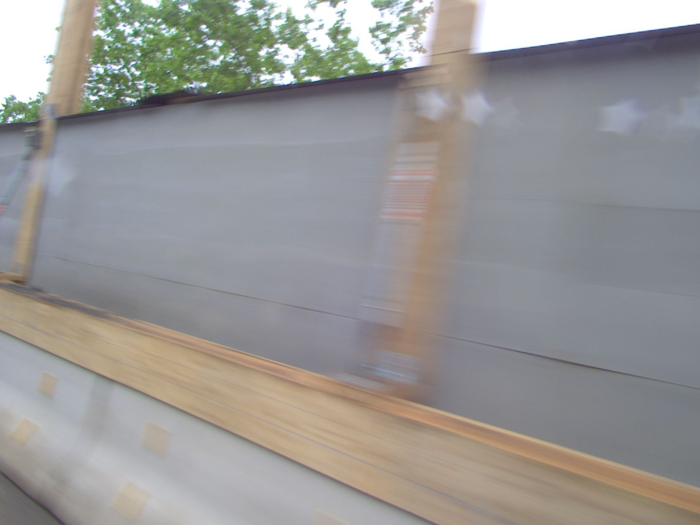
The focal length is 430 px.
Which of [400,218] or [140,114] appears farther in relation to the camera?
[140,114]

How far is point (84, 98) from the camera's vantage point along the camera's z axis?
4.57 meters

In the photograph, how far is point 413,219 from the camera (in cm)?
200

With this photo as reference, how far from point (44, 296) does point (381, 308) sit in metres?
2.65

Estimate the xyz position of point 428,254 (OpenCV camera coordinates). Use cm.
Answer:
(38, -4, 205)

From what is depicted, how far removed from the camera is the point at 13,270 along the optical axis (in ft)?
14.5

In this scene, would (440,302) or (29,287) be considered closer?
(440,302)

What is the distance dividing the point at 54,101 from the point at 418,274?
13.6 ft

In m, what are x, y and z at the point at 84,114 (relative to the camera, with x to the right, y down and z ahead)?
(-2.36, -1.27, 4.01)

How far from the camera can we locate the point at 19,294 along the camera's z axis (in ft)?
11.0

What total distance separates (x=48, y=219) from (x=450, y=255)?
3936 mm

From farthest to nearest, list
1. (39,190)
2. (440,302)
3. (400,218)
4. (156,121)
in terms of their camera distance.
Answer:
(39,190) → (156,121) → (400,218) → (440,302)

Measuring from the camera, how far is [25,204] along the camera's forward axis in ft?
14.5

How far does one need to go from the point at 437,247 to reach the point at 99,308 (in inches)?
111

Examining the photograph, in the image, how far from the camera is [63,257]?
3.91m

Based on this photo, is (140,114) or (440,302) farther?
(140,114)

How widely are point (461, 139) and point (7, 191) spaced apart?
4.20 m

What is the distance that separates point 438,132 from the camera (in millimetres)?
2080

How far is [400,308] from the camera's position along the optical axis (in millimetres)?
2079

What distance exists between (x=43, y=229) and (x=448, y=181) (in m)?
3.96

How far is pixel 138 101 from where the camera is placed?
11.4 feet

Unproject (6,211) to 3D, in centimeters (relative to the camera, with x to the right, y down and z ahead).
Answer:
(-341, -49, 447)

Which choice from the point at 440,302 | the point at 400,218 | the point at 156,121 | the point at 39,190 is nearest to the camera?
the point at 440,302
